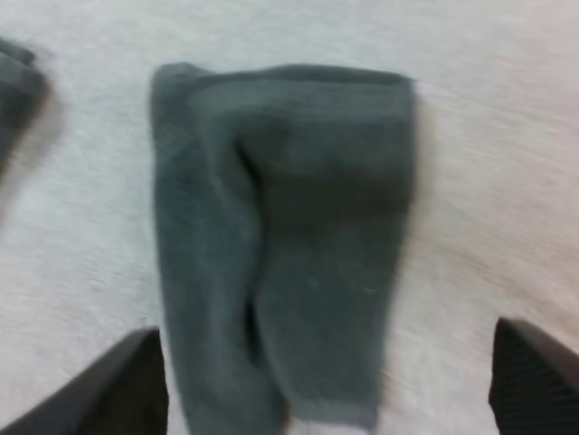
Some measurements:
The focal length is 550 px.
> camera to point (245,320) distance pls
A rough figure will do.
It's 367 millimeters away.
> How far is point (456,258) from where the picture was taken? A rough figure will do.
Around 359 millimeters.
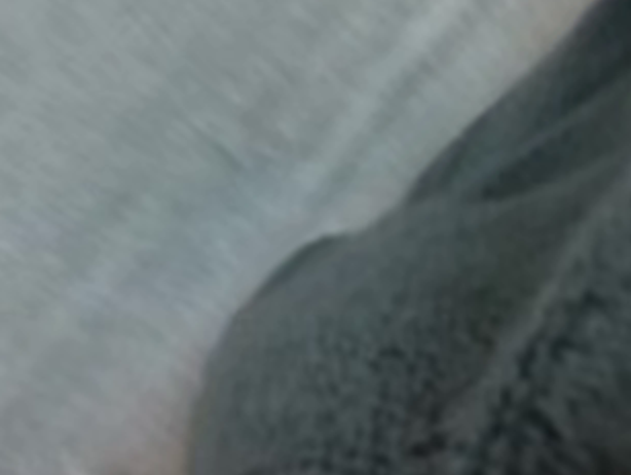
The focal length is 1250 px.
> camera to point (75,354) distance pls
A rough figure will do.
It's 425 millimeters away.
> How far is point (95,408) from where the picture was taken? A rough figure will do.
Around 421 millimeters.
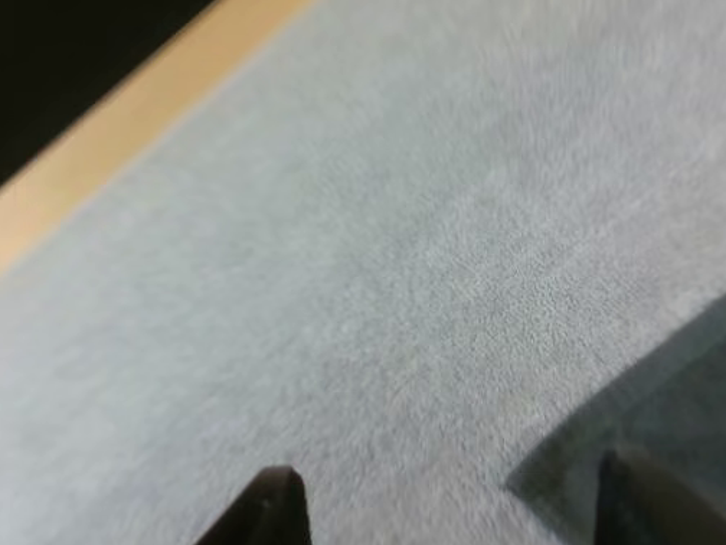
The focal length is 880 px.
> camera to point (3,485) distance pls
A rough figure will do.
It's 385 millimeters away.
> How far is point (323,74) from where the picture was taken? A rough figure will do.
Around 393 millimeters.
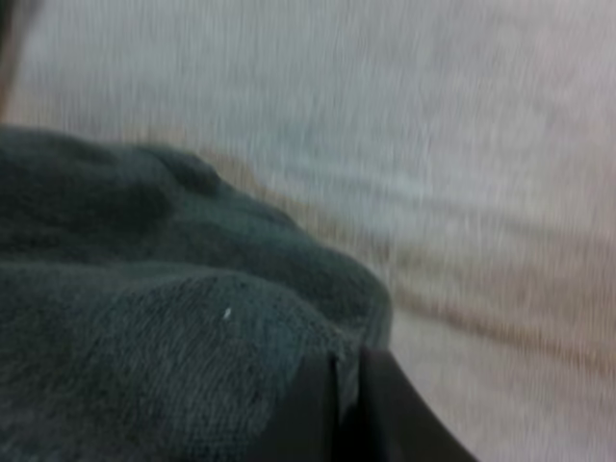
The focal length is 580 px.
> camera to point (586,75) distance pls
A rough figure will do.
It's 385 millimeters away.
> How far is point (590,427) from where the picture was taken? A rough figure will do.
Around 373 millimeters.
